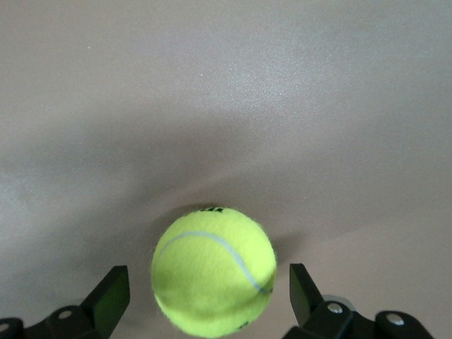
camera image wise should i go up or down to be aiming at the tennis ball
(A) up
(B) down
(A) up
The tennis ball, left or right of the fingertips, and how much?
Right 0.4 cm
